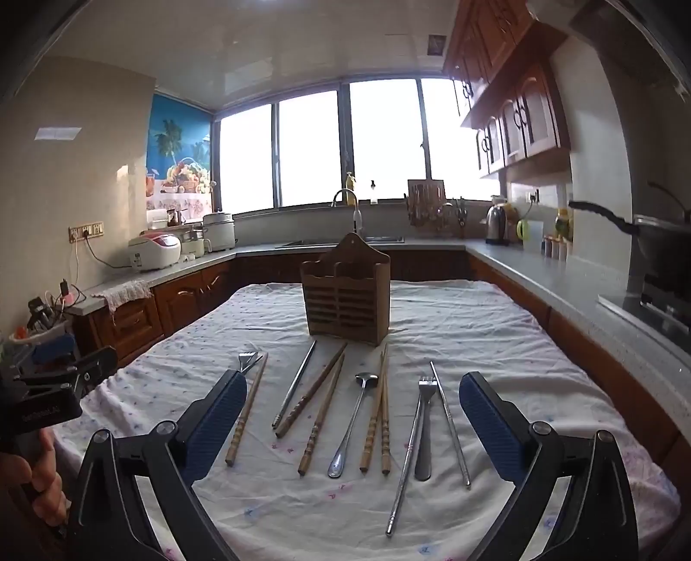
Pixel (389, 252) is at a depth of 53in.
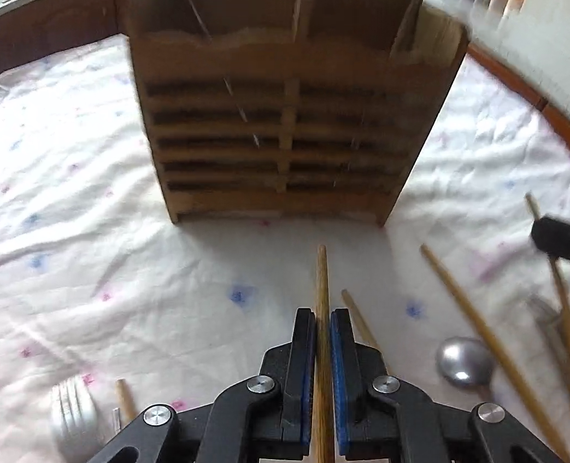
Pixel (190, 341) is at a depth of 7in.
